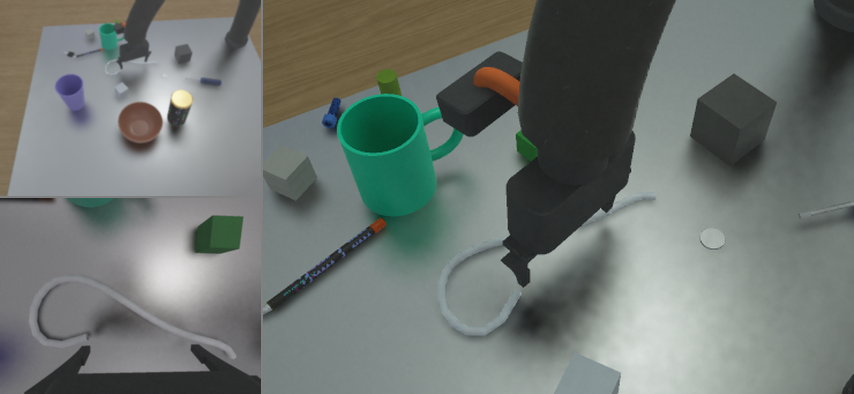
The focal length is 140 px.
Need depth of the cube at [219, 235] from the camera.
Maybe 109mm.
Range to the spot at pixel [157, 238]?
Looks like 132mm.
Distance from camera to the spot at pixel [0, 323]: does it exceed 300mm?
no
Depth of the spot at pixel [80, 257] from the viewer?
134mm from the camera.
